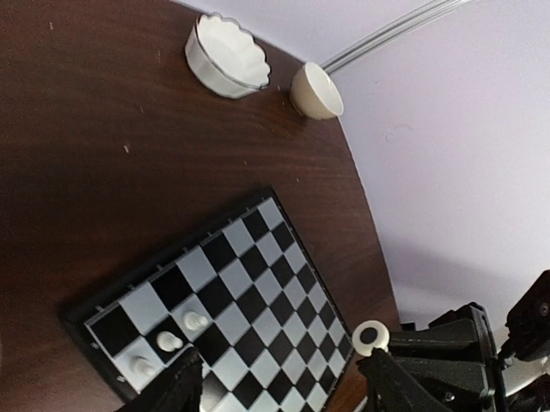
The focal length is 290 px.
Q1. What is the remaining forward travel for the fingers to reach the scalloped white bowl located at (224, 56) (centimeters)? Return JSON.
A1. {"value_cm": 39.2}

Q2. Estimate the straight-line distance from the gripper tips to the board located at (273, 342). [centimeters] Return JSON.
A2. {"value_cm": 21.4}

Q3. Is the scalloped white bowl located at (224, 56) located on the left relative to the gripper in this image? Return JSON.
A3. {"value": true}

